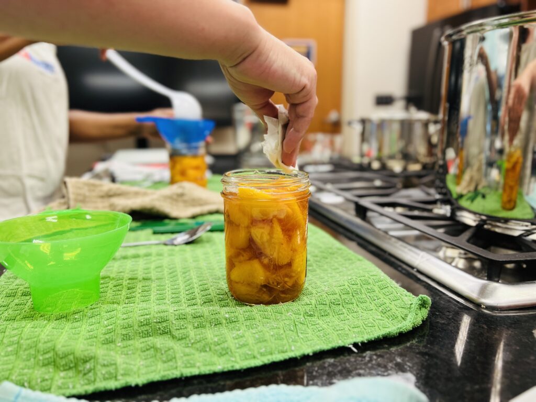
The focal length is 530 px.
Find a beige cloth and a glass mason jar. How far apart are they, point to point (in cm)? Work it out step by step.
Beige cloth: at (139, 198), depth ≈ 77.6 cm
Glass mason jar: at (265, 234), depth ≈ 50.4 cm
Offset across the image ≈ 19.0 cm
Depth offset = 77.6 - 50.4 = 27.2 cm
Straight-line distance = √(offset across the image² + depth offset²) = √(19.0² + 27.2²) = 33.2 cm
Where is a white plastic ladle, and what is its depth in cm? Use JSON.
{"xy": [176, 97], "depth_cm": 97.7}
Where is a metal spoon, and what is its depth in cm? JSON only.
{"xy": [177, 237], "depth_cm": 66.3}
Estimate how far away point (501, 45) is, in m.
0.589
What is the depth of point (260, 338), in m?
0.460
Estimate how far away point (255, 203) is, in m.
0.505
